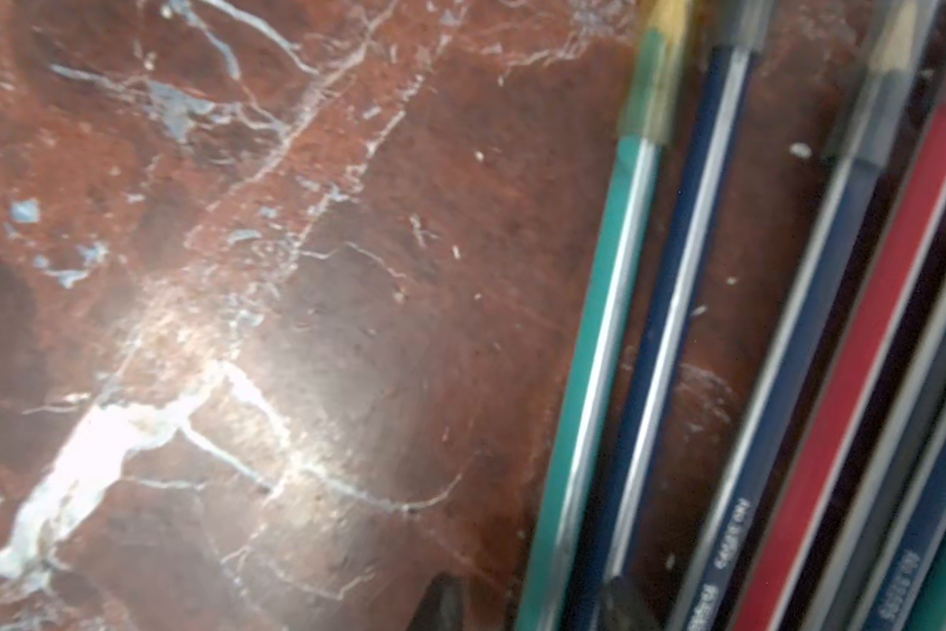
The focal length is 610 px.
Does the robot need to move its hand up or down, as its camera sees things, to point at the pencils at (869, 367)? Up
From the wrist camera view, is the pencils at (869, 367) on the gripper's left side? No
What is the depth gap between the gripper fingertips and the pencils at (869, 367), along the approach direction only? 2.1cm
